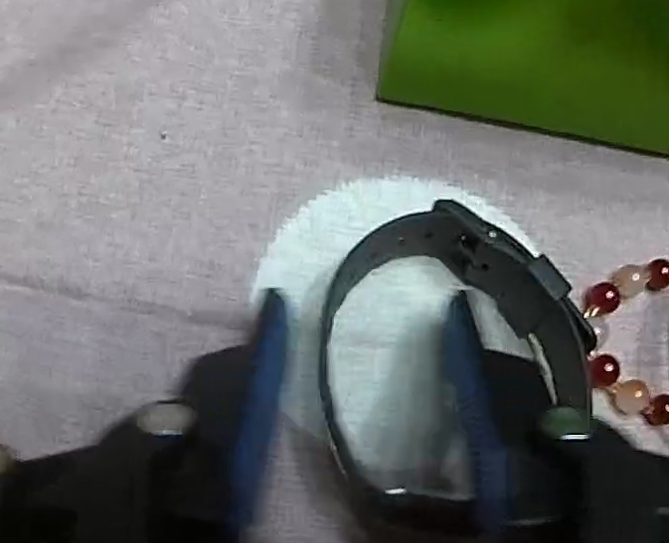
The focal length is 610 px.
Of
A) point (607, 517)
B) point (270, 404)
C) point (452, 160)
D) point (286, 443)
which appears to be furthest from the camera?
point (452, 160)

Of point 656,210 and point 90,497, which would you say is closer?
point 90,497

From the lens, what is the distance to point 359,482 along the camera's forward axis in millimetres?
121

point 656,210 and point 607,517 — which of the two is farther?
point 656,210

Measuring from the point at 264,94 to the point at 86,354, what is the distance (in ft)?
0.256

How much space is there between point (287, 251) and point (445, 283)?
0.121 feet

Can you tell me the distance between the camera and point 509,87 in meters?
0.139

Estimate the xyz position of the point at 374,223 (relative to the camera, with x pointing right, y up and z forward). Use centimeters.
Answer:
(0.9, 1.1, 14.3)

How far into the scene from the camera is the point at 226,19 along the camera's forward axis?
6.18 inches

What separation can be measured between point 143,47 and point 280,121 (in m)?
0.045

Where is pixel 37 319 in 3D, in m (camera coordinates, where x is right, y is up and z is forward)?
(-0.067, -0.013, 0.127)

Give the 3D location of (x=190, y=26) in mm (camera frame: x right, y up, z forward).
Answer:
(-41, 66, 155)

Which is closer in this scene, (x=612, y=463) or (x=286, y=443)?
(x=612, y=463)

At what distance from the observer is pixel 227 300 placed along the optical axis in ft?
0.438

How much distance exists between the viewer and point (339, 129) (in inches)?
5.89

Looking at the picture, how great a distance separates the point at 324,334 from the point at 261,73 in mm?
71

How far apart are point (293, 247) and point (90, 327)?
4.9cm

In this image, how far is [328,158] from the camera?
0.147 meters

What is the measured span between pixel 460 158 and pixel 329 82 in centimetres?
3.9

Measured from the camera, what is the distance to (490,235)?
0.129 meters

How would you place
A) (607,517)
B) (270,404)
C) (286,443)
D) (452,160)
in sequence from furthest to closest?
(452,160) > (286,443) > (270,404) > (607,517)

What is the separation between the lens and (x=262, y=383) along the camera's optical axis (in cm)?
10.2

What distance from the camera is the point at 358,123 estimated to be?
0.151 meters
